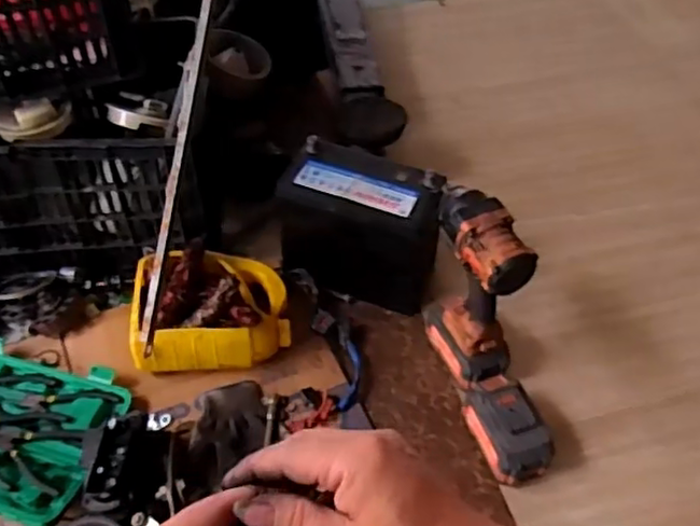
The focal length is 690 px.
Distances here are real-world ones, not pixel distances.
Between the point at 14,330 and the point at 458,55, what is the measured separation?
112.0 cm

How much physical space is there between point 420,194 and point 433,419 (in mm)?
331

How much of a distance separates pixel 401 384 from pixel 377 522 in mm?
744

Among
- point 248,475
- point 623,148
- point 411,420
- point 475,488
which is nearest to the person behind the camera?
point 248,475

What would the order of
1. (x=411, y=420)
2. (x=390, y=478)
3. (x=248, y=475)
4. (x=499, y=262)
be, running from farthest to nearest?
(x=411, y=420) → (x=499, y=262) → (x=248, y=475) → (x=390, y=478)

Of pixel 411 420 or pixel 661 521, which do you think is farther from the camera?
pixel 411 420

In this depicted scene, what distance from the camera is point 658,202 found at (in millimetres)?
1344

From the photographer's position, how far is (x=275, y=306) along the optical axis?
3.413ft

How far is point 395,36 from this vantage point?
168.9 cm

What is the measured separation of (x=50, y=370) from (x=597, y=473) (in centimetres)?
79.2

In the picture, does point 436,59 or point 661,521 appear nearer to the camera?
point 661,521

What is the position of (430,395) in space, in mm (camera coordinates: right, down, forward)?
(120, 198, 1031)

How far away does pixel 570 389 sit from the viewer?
3.318ft

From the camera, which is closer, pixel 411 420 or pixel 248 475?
pixel 248 475

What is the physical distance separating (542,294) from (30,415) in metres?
0.816

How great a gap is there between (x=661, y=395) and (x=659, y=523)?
0.629ft

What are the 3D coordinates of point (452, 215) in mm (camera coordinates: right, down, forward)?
(129, -60, 861)

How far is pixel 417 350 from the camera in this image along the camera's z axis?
1.062 meters

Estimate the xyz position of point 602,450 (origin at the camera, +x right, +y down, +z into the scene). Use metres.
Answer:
(0.351, 0.259, 0.953)

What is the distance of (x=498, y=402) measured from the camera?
905 mm

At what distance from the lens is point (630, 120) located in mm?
1543

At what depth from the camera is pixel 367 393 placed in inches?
40.26

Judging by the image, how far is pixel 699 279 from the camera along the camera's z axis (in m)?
1.149
